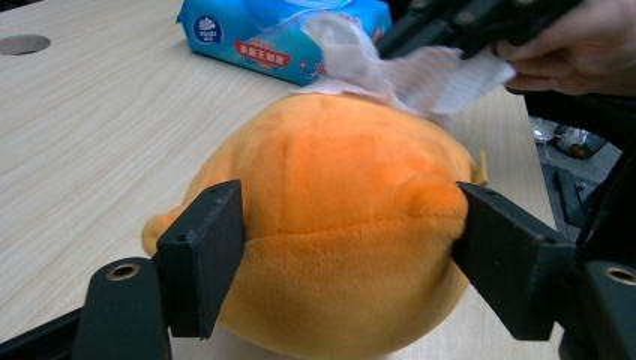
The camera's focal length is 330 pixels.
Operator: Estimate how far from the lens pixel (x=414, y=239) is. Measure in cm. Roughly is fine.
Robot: 8 cm
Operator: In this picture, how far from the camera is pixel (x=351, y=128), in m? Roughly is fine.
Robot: 0.10 m
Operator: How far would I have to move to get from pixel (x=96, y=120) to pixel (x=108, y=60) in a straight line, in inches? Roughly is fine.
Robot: 4 in
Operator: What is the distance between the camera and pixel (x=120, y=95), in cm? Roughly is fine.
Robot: 29 cm
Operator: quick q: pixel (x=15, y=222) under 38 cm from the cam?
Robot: yes
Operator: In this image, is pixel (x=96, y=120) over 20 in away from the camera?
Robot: no
